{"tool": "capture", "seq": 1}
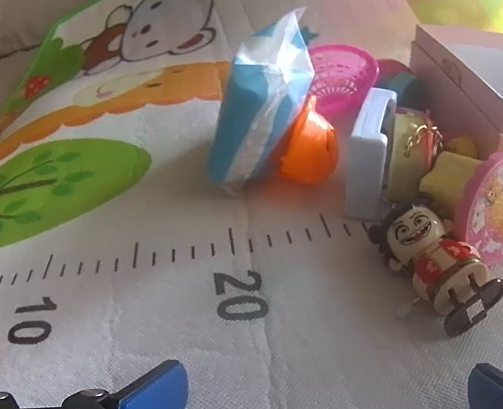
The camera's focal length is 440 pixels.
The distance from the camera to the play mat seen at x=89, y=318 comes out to 7.2 inches.
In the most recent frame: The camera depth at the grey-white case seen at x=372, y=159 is 8.2 inches.
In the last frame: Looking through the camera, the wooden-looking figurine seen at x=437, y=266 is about 6.5 inches away.
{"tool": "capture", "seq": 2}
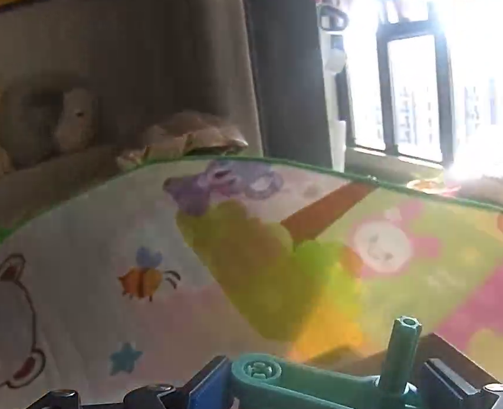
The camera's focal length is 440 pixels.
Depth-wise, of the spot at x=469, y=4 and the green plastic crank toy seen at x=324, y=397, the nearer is the green plastic crank toy seen at x=324, y=397.
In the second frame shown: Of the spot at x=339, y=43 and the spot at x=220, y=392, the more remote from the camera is the spot at x=339, y=43.
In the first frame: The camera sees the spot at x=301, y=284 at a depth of 7.6 inches.
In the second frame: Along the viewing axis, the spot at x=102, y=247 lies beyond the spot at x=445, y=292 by 5.6 inches.
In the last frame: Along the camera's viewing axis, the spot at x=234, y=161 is 25.9 inches out.
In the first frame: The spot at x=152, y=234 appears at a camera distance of 9.2 inches.
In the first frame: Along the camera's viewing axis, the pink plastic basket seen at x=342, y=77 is 13.1 inches out.
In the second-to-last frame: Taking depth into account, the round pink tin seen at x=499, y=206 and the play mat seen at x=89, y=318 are 7.6 inches apart.
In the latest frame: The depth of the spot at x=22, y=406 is 18.1 inches.
